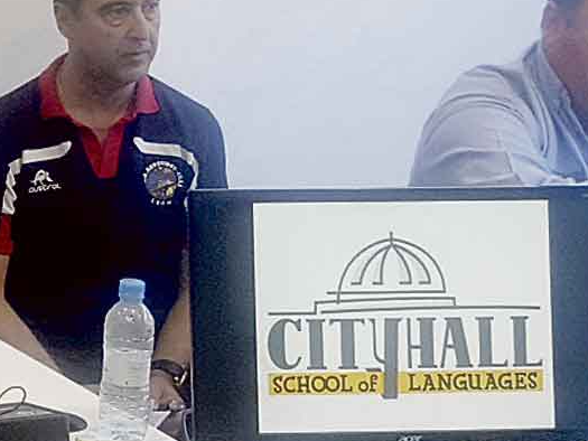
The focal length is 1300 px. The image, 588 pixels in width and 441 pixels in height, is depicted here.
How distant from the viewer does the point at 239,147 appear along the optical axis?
10.7 ft

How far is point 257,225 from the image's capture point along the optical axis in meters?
1.60

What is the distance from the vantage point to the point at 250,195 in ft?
5.24

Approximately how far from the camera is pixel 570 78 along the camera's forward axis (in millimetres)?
2577

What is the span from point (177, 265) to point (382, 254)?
1356mm

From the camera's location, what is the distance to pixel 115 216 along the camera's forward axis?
2840 mm

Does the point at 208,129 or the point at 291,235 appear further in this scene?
the point at 208,129

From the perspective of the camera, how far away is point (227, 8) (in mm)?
3189

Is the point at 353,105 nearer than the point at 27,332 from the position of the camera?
No

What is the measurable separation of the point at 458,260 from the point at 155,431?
557 mm

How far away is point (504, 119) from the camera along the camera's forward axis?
2.41 m

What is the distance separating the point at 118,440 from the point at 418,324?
0.49 m

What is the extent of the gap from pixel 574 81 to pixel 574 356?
104 cm

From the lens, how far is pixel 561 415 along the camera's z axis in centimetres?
165

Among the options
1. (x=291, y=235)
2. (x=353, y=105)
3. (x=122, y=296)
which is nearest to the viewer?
(x=291, y=235)

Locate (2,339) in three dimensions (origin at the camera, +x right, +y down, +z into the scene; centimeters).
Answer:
(-60, 25, 266)

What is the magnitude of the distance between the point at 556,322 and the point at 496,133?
0.77m

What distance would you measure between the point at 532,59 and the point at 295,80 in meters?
0.84

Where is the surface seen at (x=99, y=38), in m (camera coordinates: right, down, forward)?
(-0.42, -0.40, 2.80)

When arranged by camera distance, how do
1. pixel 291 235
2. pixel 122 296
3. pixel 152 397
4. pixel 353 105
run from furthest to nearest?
pixel 353 105
pixel 152 397
pixel 122 296
pixel 291 235

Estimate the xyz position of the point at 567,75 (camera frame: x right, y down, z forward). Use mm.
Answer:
(529, -282, 2582)

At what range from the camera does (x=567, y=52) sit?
8.45 feet
